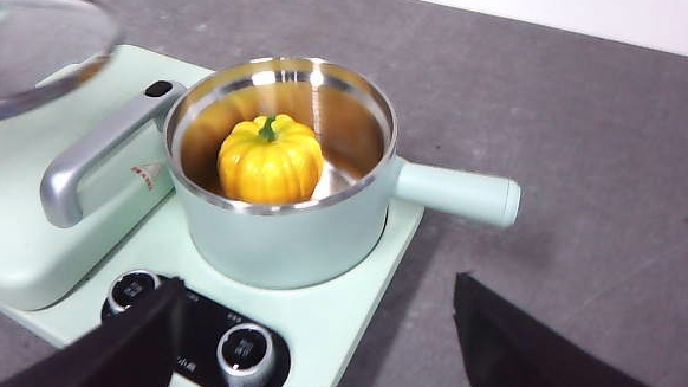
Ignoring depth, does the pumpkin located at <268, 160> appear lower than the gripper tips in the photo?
No.

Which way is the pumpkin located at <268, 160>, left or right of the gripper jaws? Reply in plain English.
Measured against the claw, the pumpkin located at <268, 160> lies left.

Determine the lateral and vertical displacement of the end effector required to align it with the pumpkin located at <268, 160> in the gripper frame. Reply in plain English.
In the gripper frame, pointing the fingers straight at the pumpkin located at <268, 160> calls for a shift of 3.7 cm left and 6.3 cm down.

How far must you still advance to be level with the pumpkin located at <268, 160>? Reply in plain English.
The pumpkin located at <268, 160> lies ahead of the gripper tips, along the gripper axis, by 25.5 cm.

